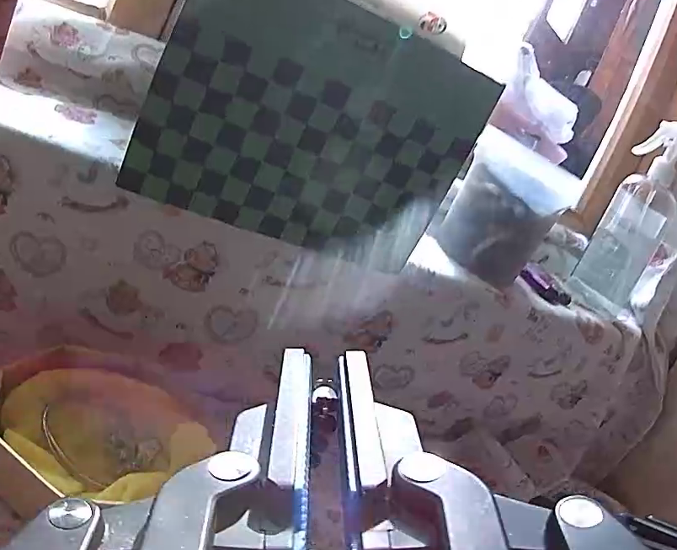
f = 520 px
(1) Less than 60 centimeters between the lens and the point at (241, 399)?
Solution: yes
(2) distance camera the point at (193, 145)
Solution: 24.3 centimeters
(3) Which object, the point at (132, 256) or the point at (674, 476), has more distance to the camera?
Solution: the point at (674, 476)
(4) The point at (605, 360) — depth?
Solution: 47.3 centimeters
